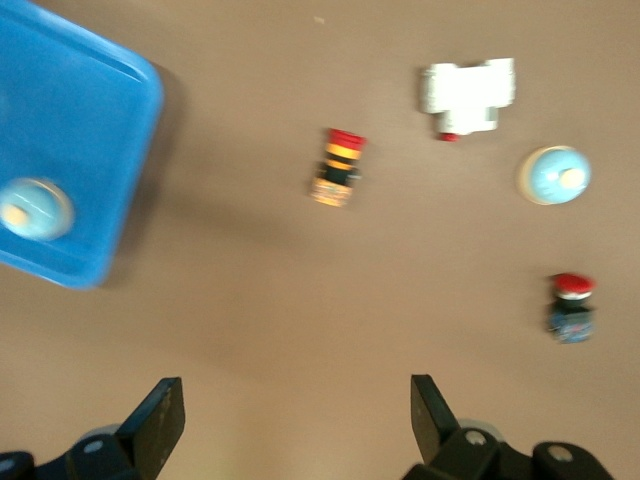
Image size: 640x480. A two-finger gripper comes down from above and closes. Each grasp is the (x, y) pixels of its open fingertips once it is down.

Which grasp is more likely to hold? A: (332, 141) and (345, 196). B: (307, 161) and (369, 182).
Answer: B

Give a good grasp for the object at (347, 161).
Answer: [[314, 160], [364, 176]]

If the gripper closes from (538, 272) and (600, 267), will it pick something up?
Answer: No

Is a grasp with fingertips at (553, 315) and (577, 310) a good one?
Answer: No

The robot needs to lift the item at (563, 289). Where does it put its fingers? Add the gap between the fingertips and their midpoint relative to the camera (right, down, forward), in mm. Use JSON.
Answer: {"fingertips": [[543, 307], [589, 304]], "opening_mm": 56, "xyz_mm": [298, 78, 468]}

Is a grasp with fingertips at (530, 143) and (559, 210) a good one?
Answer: Yes

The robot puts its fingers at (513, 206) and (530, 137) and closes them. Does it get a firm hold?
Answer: No

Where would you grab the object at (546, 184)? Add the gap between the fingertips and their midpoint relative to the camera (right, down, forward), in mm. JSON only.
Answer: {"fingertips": [[537, 211], [563, 135]], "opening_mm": 85, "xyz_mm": [250, -74, 422]}

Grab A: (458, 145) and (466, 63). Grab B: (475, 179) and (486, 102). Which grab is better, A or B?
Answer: A

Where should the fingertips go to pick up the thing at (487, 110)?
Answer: [[458, 60], [465, 141]]

